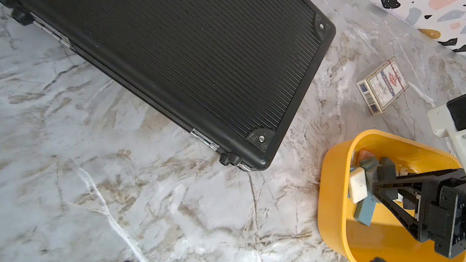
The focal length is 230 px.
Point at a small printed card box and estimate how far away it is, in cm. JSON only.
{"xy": [383, 84], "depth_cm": 37.7}
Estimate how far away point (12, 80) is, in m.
0.22
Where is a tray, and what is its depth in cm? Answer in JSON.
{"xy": [334, 211], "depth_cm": 27.9}
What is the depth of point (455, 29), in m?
0.47
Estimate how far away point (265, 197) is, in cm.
29.8
